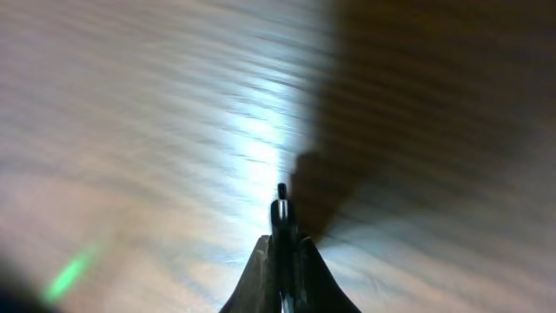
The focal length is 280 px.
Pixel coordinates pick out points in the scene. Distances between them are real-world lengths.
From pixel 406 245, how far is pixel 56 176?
0.432 feet

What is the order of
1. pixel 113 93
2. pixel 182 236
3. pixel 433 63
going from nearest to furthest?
pixel 433 63
pixel 113 93
pixel 182 236

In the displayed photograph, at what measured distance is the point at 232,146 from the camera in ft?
0.268

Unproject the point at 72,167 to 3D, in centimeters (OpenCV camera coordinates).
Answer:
(-7.7, 0.5, 10.6)

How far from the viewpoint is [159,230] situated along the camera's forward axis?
0.376 ft

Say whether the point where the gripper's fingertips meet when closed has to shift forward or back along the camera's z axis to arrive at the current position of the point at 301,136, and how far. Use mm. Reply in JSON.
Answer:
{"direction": "back", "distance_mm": 20}

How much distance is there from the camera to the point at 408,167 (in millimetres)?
72

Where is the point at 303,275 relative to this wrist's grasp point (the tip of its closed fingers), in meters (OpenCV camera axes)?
(0.007, -0.004, -0.024)

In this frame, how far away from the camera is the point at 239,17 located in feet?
0.203

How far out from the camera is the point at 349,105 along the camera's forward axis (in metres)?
0.067

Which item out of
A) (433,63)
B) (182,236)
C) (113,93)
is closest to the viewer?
(433,63)

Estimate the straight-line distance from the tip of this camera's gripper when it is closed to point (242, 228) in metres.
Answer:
0.016

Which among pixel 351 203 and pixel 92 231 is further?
pixel 92 231

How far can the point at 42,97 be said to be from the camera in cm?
9.0

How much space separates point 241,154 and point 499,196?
0.068m

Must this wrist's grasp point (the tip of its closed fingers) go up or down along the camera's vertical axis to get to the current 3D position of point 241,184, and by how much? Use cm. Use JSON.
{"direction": "up", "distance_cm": 2.5}

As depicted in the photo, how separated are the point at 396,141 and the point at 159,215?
0.089 metres

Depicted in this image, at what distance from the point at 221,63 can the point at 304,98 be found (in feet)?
0.073

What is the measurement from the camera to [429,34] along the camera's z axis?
0.055 m

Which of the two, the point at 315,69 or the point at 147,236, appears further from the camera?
the point at 147,236

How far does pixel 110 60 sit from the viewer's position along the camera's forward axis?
7.6 cm

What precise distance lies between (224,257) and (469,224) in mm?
85

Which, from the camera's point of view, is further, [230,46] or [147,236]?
[147,236]

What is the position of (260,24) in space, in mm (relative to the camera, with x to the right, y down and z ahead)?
(-3, -29, 62)

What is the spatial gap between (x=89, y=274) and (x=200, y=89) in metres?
0.143

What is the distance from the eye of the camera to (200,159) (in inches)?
3.45

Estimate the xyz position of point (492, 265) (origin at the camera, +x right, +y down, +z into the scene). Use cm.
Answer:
(6.3, 3.2, 8.2)
